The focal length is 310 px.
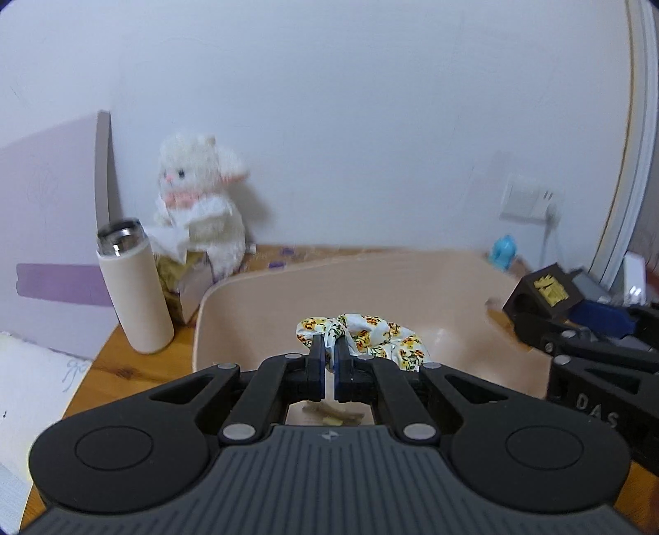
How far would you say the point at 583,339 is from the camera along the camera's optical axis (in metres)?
0.11

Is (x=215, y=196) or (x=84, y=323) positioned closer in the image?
(x=215, y=196)

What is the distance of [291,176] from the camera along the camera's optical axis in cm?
52.2

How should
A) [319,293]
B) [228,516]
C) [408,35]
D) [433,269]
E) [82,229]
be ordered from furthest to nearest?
[82,229]
[408,35]
[433,269]
[319,293]
[228,516]

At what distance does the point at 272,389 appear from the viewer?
0.08 m

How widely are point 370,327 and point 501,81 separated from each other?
1.807ft

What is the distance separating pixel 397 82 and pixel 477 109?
0.519 feet

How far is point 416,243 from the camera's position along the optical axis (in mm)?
597

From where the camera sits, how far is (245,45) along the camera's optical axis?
396 mm

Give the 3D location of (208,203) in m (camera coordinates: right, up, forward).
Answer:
(-0.179, 0.095, 0.418)

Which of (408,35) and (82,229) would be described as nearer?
(408,35)

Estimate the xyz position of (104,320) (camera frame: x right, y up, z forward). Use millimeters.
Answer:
(-480, -111, 516)

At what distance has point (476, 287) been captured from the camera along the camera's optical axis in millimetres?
327

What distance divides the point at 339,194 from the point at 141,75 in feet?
1.46

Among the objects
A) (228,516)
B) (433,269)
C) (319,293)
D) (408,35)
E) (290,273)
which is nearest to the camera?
(228,516)

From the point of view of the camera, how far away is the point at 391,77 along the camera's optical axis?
43.6cm

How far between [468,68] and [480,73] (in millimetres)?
24

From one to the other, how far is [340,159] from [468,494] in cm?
52.3

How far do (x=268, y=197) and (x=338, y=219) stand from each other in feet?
0.45

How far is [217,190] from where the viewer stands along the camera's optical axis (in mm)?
438

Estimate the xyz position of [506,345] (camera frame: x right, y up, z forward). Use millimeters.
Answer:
(192, -83, 289)

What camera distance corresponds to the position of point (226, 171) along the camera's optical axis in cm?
42.4

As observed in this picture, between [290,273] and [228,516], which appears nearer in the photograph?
[228,516]
